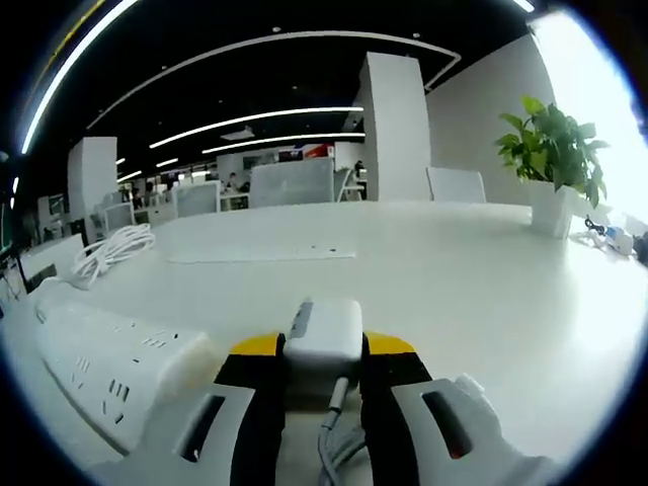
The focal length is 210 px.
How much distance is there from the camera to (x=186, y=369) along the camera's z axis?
0.080m

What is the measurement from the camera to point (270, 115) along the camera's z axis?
3916 mm

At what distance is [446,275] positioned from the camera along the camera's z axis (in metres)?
0.205

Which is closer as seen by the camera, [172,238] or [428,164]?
[172,238]

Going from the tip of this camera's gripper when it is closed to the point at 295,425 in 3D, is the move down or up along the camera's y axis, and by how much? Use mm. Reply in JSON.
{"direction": "down", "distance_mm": 31}

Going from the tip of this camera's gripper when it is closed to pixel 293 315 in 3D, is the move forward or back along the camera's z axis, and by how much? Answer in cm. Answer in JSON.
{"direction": "forward", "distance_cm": 3.7}

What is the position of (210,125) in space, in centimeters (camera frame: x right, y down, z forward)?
(-249.9, -263.3, 377.7)

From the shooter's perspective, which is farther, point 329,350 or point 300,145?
point 300,145

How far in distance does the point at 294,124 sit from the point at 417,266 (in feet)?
16.080

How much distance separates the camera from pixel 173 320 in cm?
15.1

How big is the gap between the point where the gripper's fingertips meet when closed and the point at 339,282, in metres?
0.088

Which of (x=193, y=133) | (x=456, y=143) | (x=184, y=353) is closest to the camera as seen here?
(x=184, y=353)

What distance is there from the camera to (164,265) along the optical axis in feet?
0.921

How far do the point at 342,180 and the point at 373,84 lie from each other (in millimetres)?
1575

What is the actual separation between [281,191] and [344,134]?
398.5 centimetres

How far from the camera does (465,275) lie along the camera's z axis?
19.8 cm

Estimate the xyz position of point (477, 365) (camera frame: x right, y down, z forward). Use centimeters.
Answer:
(9.4, 7.4, 8.9)

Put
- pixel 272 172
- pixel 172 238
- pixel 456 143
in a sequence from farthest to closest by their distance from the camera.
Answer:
pixel 456 143 > pixel 272 172 > pixel 172 238

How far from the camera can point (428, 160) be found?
7.722 ft

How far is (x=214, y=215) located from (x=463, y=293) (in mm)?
832

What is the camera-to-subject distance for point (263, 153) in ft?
14.938

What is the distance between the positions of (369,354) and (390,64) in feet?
10.489

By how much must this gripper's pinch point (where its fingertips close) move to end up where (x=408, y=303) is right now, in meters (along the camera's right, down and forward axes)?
(0.062, -0.004, 0.040)

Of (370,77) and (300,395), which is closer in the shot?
(300,395)

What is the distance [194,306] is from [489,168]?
2.888m

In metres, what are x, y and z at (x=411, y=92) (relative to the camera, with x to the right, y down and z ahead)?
(1.151, -1.948, 2.097)

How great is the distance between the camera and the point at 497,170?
174.0 cm
